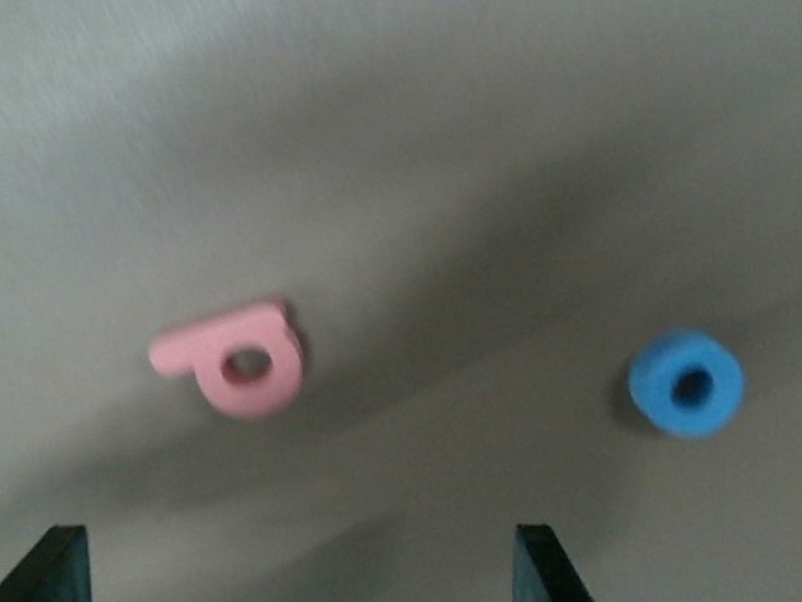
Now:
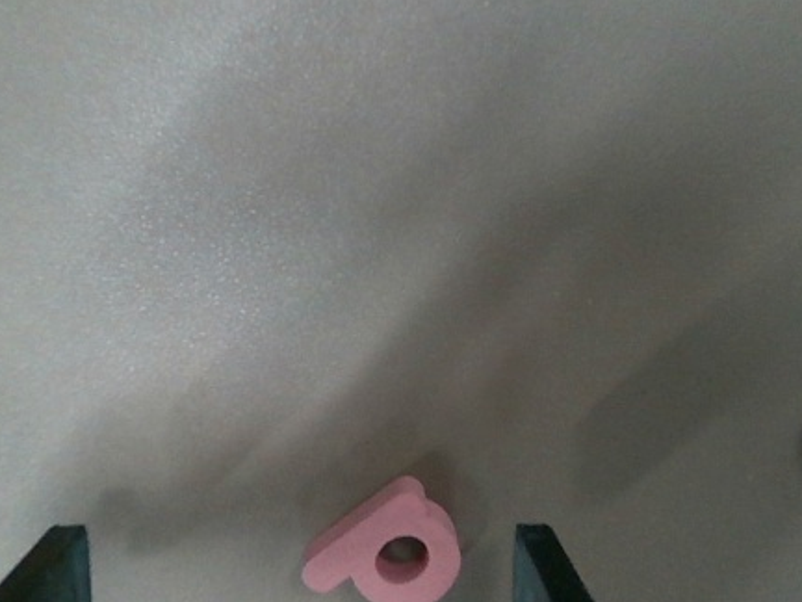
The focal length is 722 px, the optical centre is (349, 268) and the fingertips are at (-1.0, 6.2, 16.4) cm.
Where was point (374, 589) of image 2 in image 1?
[211, 384]
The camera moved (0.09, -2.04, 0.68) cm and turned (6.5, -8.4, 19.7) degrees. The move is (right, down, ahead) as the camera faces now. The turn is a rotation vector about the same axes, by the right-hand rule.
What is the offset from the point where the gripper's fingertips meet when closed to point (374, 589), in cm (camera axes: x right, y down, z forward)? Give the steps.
Match in image 1: (211, 384)
Lens distortion: small
With the camera's turn undone = (211, 384) rotated by (-6.5, 8.4, -19.7) degrees = (376, 489)
Parallax in y = 489 - 589 = -100 px
Pixels from centre = 489 - 268 = 221 px
Depth = (focal length × move down - pixels from centre × move ahead) / parallax = (722 × (-2.04) - 221 × 0.68) / (-100) = (-1472.88 - 150.28) / (-100) = -1623.16 / (-100) = 16.2 cm
Right of the camera = (x - centre x) × depth / focal length = (374 - 349) × 16.2 / 722 = 0.6 cm
Down from the camera = (y - centre y) × depth / focal length = (589 - 268) × 16.2 / 722 = 7.2 cm
Offset = (right, down, depth) - fingertips = (0.6, 7.2, 16.2) - (-1.0, 6.2, 16.4) = (1.6, 1.0, -0.2) cm
Is that point where the fingertips would close? maybe
